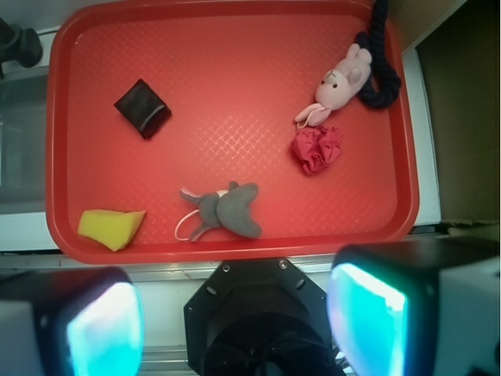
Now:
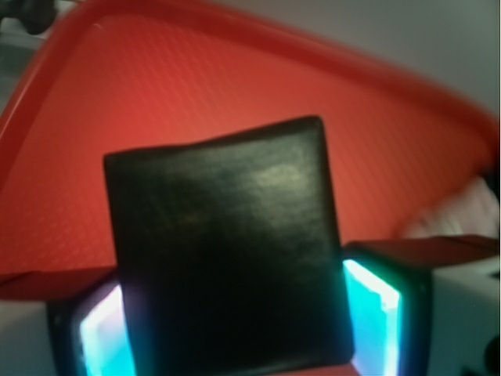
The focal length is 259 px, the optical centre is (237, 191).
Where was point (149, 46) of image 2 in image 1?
[118, 43]
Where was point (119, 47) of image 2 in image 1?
[99, 51]
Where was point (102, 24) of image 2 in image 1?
[80, 41]
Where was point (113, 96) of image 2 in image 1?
[111, 83]
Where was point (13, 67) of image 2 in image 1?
[30, 94]
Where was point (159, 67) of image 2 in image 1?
[131, 54]
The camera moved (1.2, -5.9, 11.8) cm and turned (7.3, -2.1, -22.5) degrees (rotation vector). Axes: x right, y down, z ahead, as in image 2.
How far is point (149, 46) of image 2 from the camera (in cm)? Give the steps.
Same point in image 1: (118, 43)
Lens distortion: too large to triangulate
Depth by eye ≈ 20.6 cm
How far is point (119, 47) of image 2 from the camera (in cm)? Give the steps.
Same point in image 1: (99, 51)
Lens distortion: too large to triangulate
Depth by eye ≈ 20.5 cm
